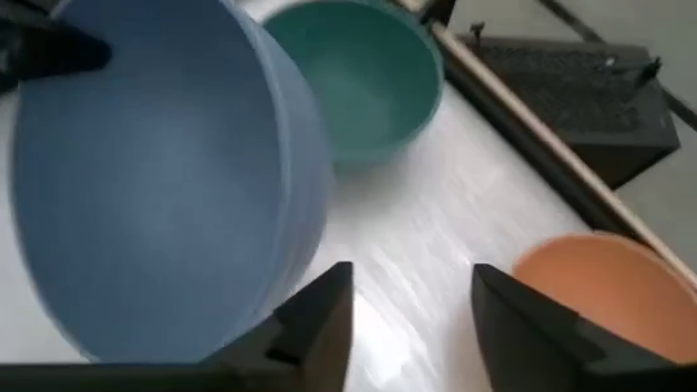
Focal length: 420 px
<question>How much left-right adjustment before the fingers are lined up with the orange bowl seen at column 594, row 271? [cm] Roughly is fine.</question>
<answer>It comes to 17cm right.</answer>
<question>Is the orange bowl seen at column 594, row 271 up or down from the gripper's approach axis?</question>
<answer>Move the gripper down.</answer>
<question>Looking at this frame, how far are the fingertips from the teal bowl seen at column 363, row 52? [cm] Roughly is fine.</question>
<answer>approx 33cm</answer>
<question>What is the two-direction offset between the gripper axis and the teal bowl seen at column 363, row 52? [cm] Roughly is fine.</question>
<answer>It's 2cm left and 6cm up.</answer>
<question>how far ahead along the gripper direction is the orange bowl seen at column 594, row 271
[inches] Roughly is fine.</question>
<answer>That'd be 7in.</answer>
